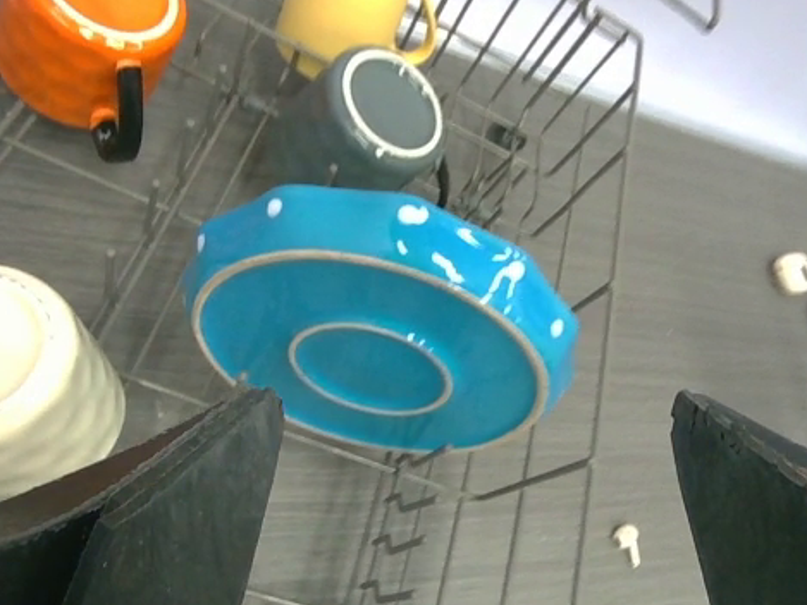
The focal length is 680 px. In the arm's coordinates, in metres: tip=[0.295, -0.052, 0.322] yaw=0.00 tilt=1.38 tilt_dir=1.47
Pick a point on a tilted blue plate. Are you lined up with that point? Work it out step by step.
Tilted blue plate: pixel (377, 349)
Going straight down, the gripper lands at: (236, 566)
Error right in the image ≈ 0.025 m
Error up in the image ≈ 0.079 m
Image right, in the arm's axes = (cos(yaw), sin(yaw)) = (cos(0.00), sin(0.00)) = (1.000, 0.000)
Image up, in the arm's axes = (-sin(yaw), cos(yaw)) = (0.000, 1.000)
Move = error right × image right + error up × image up = 0.025 × (1.000, 0.000) + 0.079 × (0.000, 1.000) = (0.025, 0.079) m
Goal = tip + move = (0.295, -0.052) + (0.025, 0.079) = (0.320, 0.027) m
Distance to move = √(0.025² + 0.079²) = 0.083 m
Lined up (within 0.02 m)? 0.083 ≥ 0.02, so no
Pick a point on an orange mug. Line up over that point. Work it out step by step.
Orange mug: pixel (85, 16)
Going straight down, the gripper lands at: (236, 566)
Error right in the image ≈ -0.137 m
Error up in the image ≈ 0.251 m
Image right, in the arm's axes = (cos(yaw), sin(yaw)) = (cos(0.00), sin(0.00)) = (1.000, 0.000)
Image up, in the arm's axes = (-sin(yaw), cos(yaw)) = (0.000, 1.000)
Move = error right × image right + error up × image up = -0.137 × (1.000, 0.000) + 0.251 × (0.000, 1.000) = (-0.137, 0.251) m
Goal = tip + move = (0.295, -0.052) + (-0.137, 0.251) = (0.158, 0.199) m
Distance to move = √((-0.137)² + 0.251²) = 0.286 m
Lined up to begin with (within 0.02 m)? 0.286 ≥ 0.02, so no
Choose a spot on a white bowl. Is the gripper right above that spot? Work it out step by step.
White bowl: pixel (7, 375)
Going straight down, the gripper lands at: (236, 566)
Error right in the image ≈ -0.116 m
Error up in the image ≈ 0.050 m
Image right, in the arm's axes = (cos(yaw), sin(yaw)) = (cos(0.00), sin(0.00)) = (1.000, 0.000)
Image up, in the arm's axes = (-sin(yaw), cos(yaw)) = (0.000, 1.000)
Move = error right × image right + error up × image up = -0.116 × (1.000, 0.000) + 0.050 × (0.000, 1.000) = (-0.116, 0.050) m
Goal = tip + move = (0.295, -0.052) + (-0.116, 0.050) = (0.179, -0.002) m
Distance to move = √((-0.116)² + 0.050²) = 0.126 m
Lined up (within 0.02 m)? 0.126 ≥ 0.02, so no
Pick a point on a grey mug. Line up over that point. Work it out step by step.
Grey mug: pixel (384, 117)
Going straight down, the gripper lands at: (236, 566)
Error right in the image ≈ 0.024 m
Error up in the image ≈ 0.238 m
Image right, in the arm's axes = (cos(yaw), sin(yaw)) = (cos(0.00), sin(0.00)) = (1.000, 0.000)
Image up, in the arm's axes = (-sin(yaw), cos(yaw)) = (0.000, 1.000)
Move = error right × image right + error up × image up = 0.024 × (1.000, 0.000) + 0.238 × (0.000, 1.000) = (0.024, 0.238) m
Goal = tip + move = (0.295, -0.052) + (0.024, 0.238) = (0.319, 0.186) m
Distance to move = √(0.024² + 0.238²) = 0.239 m
Lined up to begin with (within 0.02 m)? 0.239 ≥ 0.02, so no
